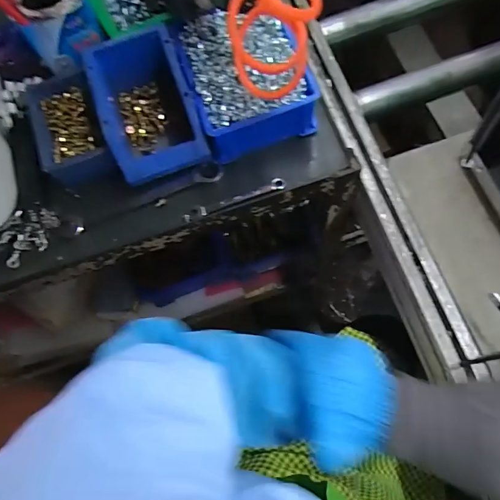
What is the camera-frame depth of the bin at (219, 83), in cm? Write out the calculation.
Opposite edges: (218, 9), (266, 147)
True size parallel to the image plane ≈ 19.3 cm
Size in pixels = √((266 − 218)² + (147 − 9)²) = 146 px
Focal length ≈ 380 px
Distance from the camera = focal length × true size ÷ size in pixels = 380 × 19.3 ÷ 146 = 50.2 cm
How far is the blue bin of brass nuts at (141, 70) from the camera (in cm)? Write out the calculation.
Opposite edges: (120, 38), (167, 174)
True size parallel to the image plane ≈ 19.1 cm
Size in pixels = √((167 − 120)² + (174 − 38)²) = 144 px
Distance from the camera = focal length × true size ÷ size in pixels = 380 × 19.1 ÷ 144 = 50.4 cm
